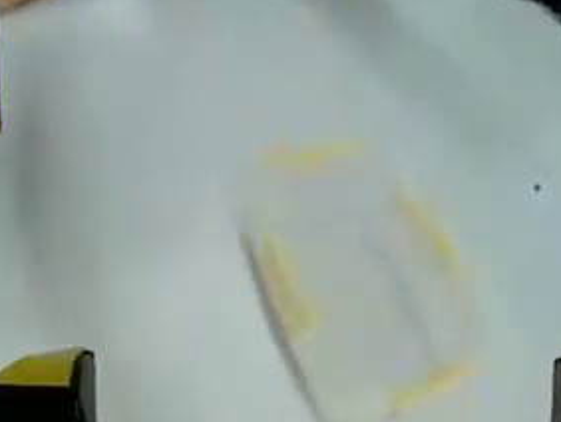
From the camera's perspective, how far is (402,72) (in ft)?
1.69

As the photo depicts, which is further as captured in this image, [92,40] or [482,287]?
[92,40]

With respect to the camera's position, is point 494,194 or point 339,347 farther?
point 494,194

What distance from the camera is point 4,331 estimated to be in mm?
247

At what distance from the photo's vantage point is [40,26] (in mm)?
447

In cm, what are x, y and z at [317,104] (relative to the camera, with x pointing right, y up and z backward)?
(3.9, 11.4, -44.1)

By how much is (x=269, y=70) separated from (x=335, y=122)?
102 mm

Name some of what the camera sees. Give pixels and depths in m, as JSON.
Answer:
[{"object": "container", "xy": [357, 289], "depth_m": 0.322}]

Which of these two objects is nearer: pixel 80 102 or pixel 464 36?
pixel 80 102

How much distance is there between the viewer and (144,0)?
51.3cm

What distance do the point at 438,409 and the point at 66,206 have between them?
12.94 inches

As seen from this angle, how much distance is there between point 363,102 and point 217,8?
0.25 metres

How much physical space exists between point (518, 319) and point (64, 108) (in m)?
0.47

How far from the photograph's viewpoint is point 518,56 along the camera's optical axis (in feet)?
2.11

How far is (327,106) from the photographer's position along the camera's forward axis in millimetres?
442

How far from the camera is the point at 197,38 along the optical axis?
477 mm

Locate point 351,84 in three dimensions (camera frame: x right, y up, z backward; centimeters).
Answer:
(8.2, 14.8, -47.5)

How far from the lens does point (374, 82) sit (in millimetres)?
486
